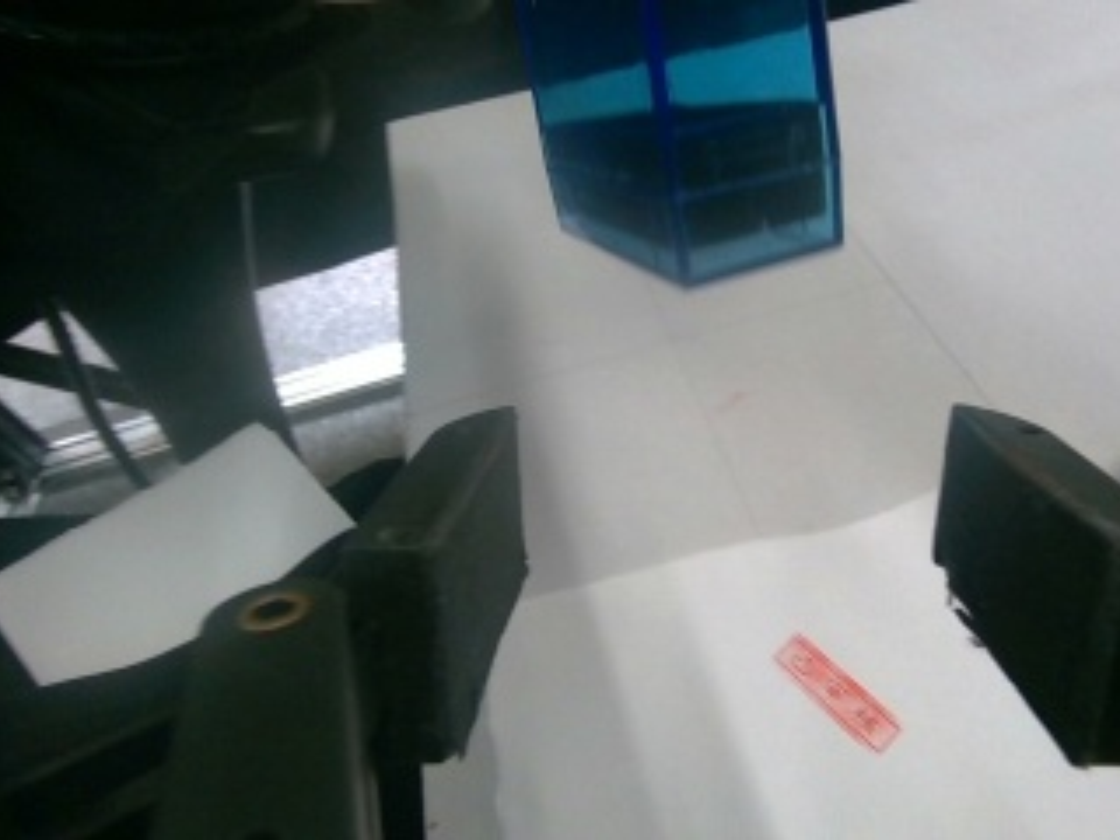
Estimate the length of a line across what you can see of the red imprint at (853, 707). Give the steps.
Actual span ≈ 3.5 cm
Edges: (789, 643), (890, 745)
Span in pixels = √((890 − 789)² + (745 − 643)²) = 144 px
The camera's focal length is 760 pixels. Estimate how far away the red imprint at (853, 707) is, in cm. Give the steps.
Distance = focal length × actual span / span in pixels = 760 × 3.5 / 144 = 18.5 cm
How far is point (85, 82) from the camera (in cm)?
25.3
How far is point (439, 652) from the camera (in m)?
0.070
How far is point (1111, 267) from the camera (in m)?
0.291
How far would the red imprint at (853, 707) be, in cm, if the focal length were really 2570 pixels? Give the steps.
Distance = focal length × actual span / span in pixels = 2570 × 3.5 / 144 = 62.5 cm
